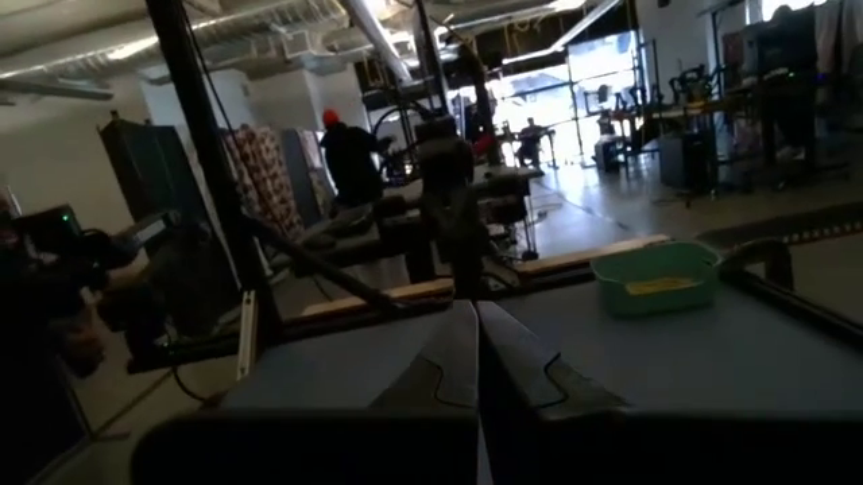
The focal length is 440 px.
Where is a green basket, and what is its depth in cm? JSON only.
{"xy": [661, 276], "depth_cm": 65.5}
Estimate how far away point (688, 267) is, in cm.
63.9
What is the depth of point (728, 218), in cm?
347.6
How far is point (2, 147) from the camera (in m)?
3.34
